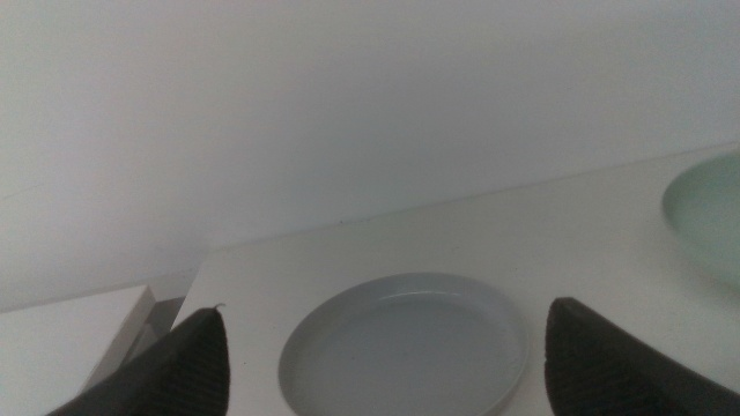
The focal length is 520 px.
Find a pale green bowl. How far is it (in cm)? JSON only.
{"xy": [705, 214], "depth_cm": 50.3}
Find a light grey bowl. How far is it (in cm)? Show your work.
Location: (399, 348)
Endpoints: (286, 344), (527, 344)
Size in pixels = 527 - 286 = 241 px
Real size ≈ 18.9 cm
Depth = focal length · real size / size in pixels = 520 · 18.9 / 241 = 40.8 cm
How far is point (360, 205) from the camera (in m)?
0.648
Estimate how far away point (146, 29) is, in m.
0.550
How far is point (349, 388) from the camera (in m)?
0.386
